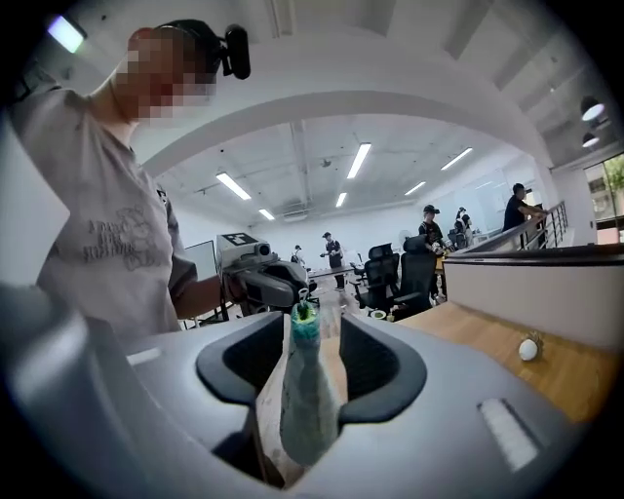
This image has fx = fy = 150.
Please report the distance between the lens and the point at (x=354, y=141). 3.10 m
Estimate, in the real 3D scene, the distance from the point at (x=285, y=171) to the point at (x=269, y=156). 0.76 m
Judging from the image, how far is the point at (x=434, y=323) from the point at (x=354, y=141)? 3.87 m
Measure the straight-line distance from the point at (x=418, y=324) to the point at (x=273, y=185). 4.60 m
